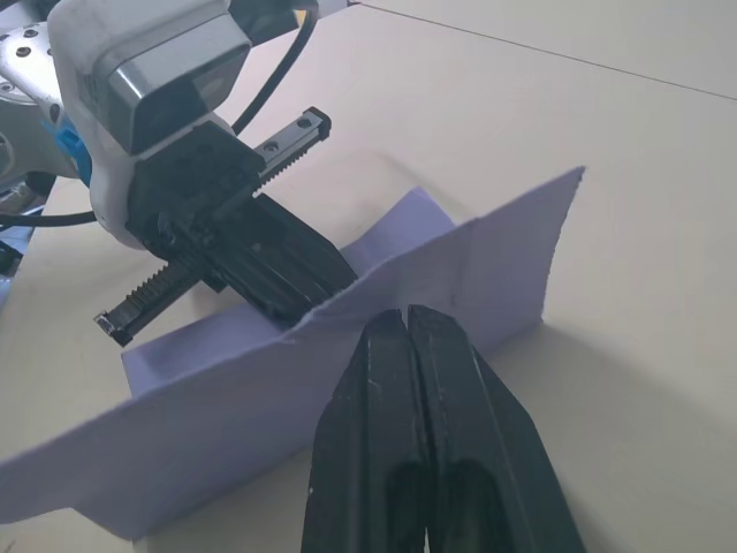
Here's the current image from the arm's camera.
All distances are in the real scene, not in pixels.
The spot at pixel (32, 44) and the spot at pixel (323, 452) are 202 mm apart.
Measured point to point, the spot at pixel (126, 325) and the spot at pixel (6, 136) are 107 mm apart.
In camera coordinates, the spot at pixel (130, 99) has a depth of 104 mm.
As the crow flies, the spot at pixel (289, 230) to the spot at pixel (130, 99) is 67 mm.
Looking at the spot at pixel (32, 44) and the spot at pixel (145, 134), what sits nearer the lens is the spot at pixel (145, 134).
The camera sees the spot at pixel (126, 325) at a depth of 150 mm.
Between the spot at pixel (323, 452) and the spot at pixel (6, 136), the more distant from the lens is the spot at pixel (6, 136).
